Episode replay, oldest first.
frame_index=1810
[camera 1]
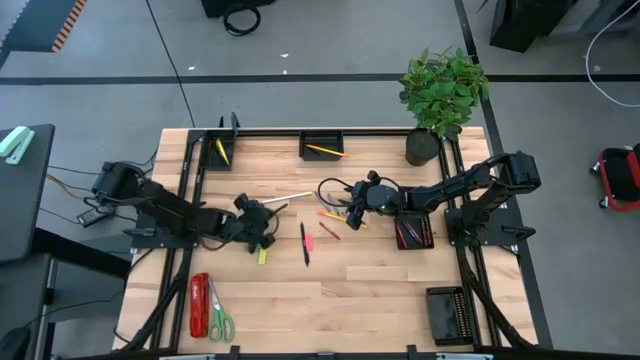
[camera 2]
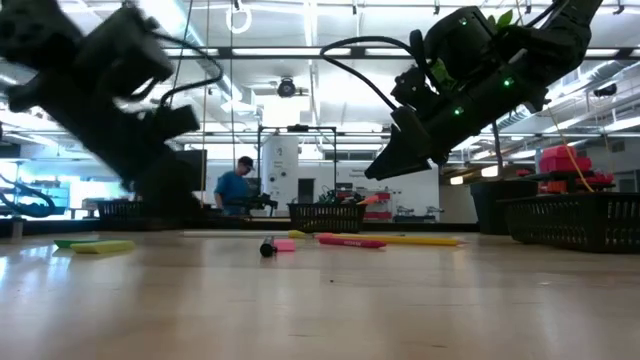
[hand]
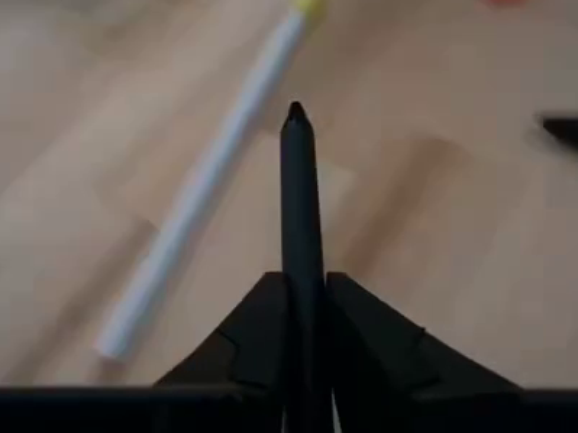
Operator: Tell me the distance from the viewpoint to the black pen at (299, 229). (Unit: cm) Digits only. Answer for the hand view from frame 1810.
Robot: 11
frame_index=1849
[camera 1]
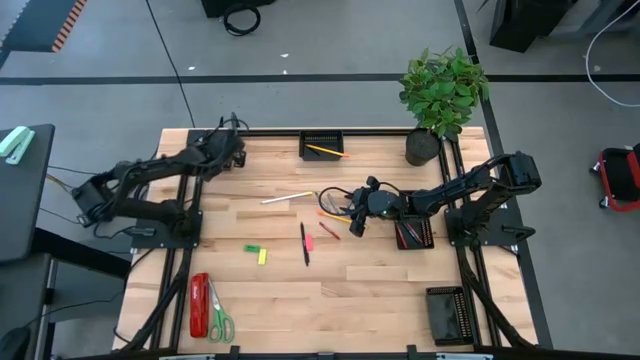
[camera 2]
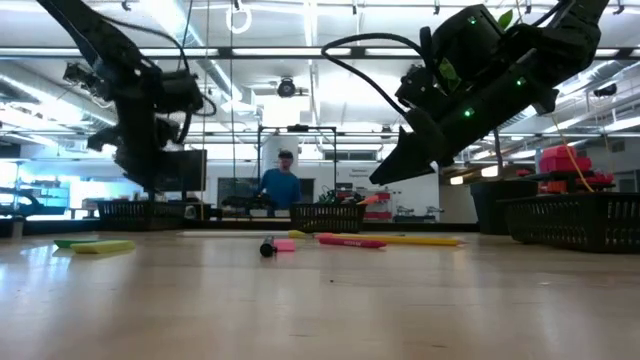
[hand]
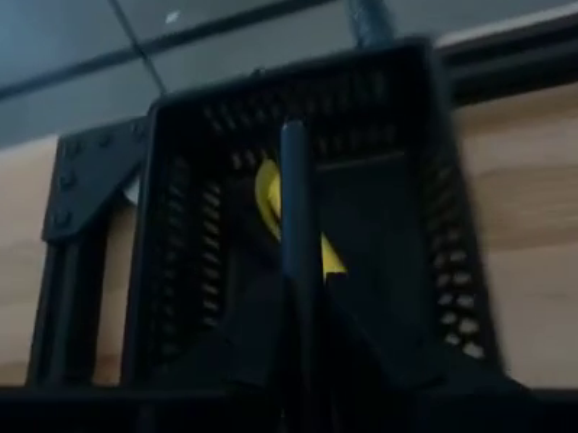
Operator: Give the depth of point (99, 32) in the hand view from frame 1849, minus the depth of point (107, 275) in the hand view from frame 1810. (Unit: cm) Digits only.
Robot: 155
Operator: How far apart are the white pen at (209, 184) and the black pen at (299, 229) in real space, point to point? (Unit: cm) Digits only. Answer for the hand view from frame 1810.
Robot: 6
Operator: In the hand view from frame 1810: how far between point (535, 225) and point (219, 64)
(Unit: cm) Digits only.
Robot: 13
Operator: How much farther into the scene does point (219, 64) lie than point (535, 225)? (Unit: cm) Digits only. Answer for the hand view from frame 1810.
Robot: 5
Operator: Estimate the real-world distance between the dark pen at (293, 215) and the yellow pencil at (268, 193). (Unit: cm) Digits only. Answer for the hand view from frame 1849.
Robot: 10
